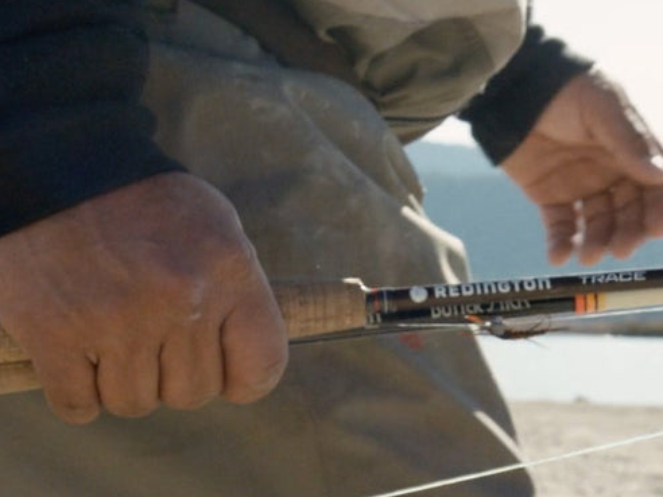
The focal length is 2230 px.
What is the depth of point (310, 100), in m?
0.968
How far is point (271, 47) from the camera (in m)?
0.976
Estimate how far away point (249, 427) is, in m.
0.930
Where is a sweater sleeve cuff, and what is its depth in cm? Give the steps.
Position in the image: (522, 92)
Endpoints: (479, 146), (562, 42)
Apparent span = sqrt((562 - 479)^2 + (146 - 42)^2) = 133 px
True span: about 7.9 cm
Depth = focal length * true span / apparent span = 2230 * 7.9 / 133 = 132.5 cm
